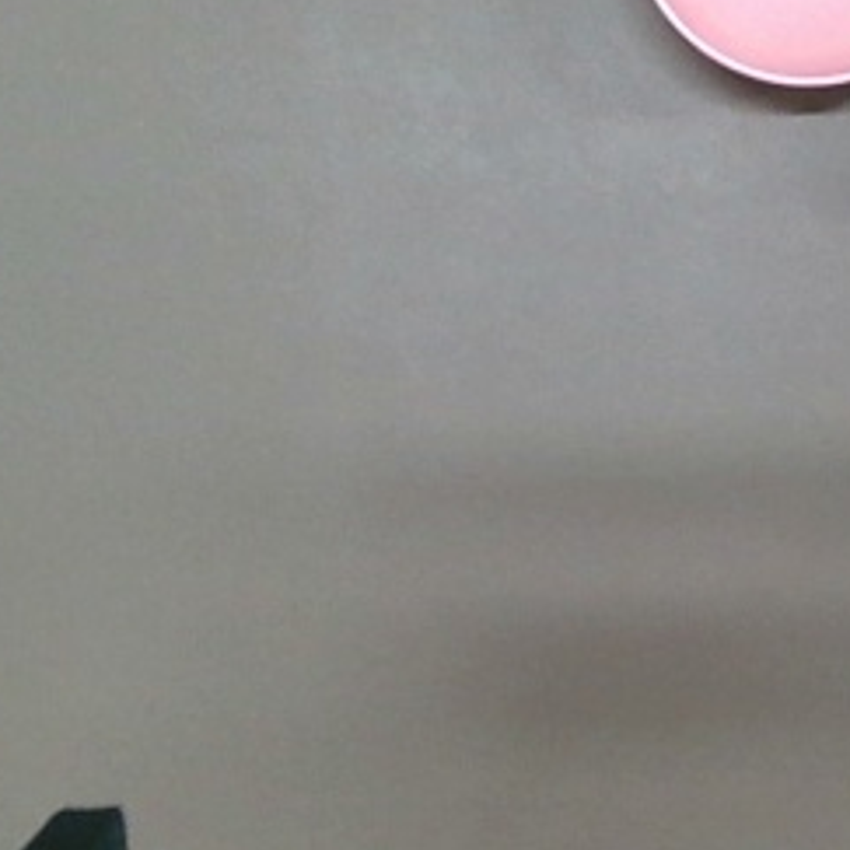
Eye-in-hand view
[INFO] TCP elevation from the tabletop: 41 centimeters
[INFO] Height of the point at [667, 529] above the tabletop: 0 centimeters
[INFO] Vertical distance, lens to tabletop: 57 centimeters
